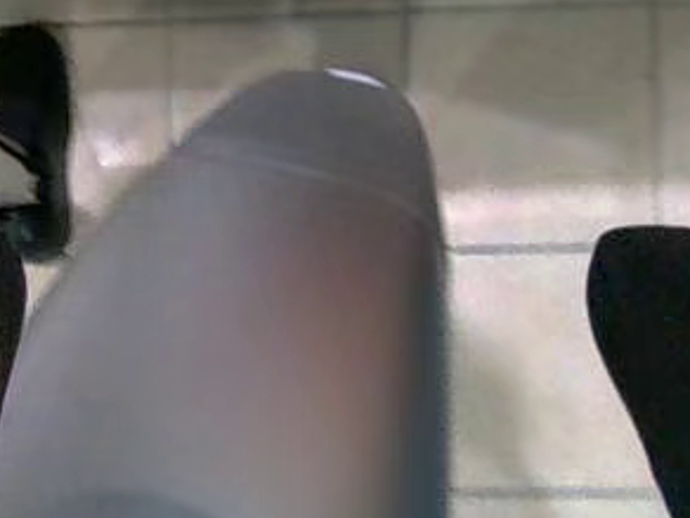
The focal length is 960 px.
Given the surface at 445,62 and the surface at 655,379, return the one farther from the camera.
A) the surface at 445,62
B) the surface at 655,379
A
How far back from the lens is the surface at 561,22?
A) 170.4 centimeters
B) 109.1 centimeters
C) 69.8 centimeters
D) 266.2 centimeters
C
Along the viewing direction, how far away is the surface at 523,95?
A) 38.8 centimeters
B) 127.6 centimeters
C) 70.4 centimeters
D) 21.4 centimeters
C
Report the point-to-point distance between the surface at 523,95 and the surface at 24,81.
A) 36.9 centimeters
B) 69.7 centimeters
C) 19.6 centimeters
A
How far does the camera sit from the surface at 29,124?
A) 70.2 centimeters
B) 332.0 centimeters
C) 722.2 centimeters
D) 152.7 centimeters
A
